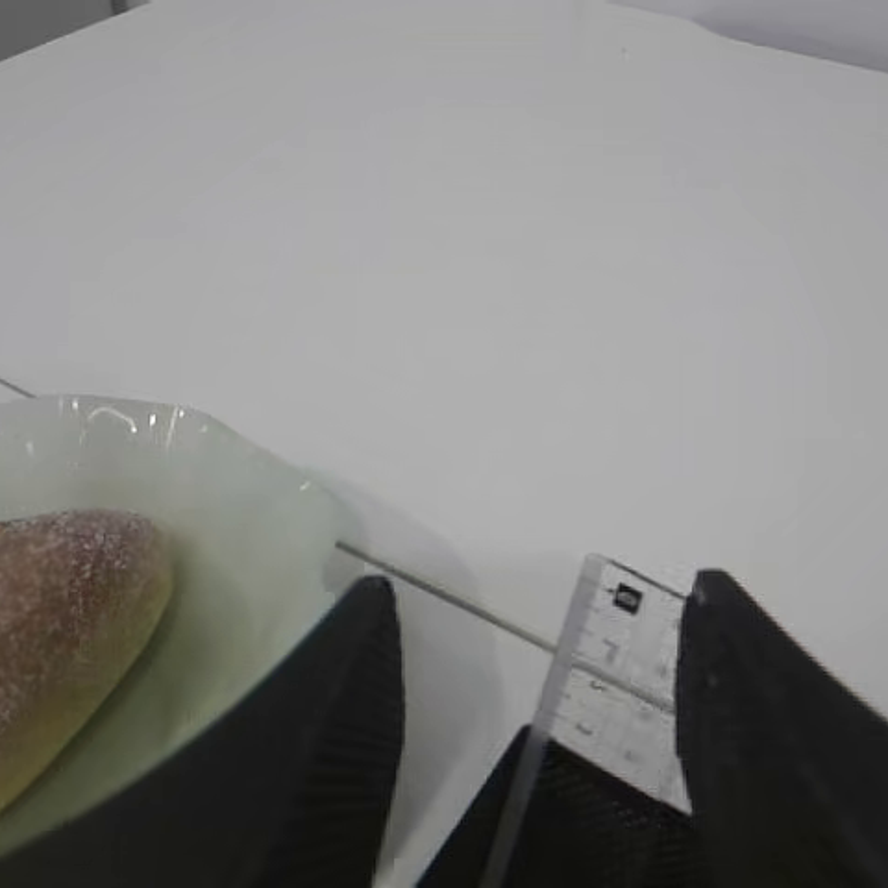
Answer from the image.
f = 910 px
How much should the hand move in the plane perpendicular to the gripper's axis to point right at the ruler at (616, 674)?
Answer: 1.6 cm right, 4.4 cm down.
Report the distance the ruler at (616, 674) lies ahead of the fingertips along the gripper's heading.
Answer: 3.6 cm.
